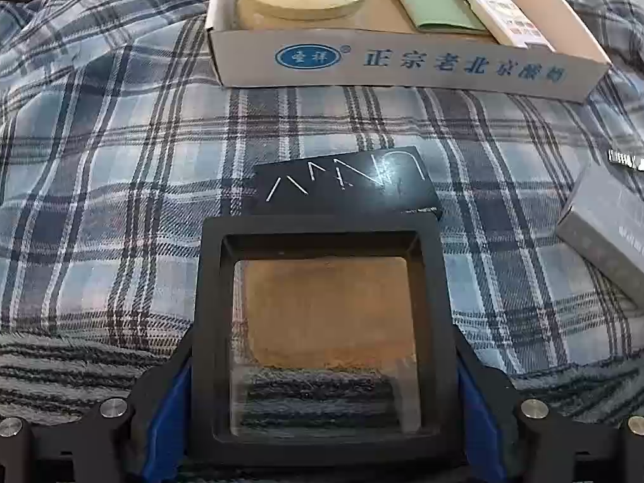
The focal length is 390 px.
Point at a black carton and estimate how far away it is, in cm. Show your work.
Position in the image: (343, 180)
Opposite edges: (252, 178), (431, 183)
Size in pixels = √((431 − 252)² + (183 − 178)²) = 179 px
Actual size ≈ 6.9 cm
Distance = focal length × actual size ÷ size in pixels = 390 × 6.9 ÷ 179 = 15.0 cm
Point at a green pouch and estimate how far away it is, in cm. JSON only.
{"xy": [435, 0], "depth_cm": 23.8}
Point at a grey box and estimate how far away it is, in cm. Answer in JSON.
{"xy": [615, 237], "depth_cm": 13.7}
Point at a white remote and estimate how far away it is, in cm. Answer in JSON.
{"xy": [495, 0], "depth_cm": 22.9}
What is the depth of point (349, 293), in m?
0.124
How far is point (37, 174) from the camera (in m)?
0.161
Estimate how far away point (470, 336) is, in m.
0.130
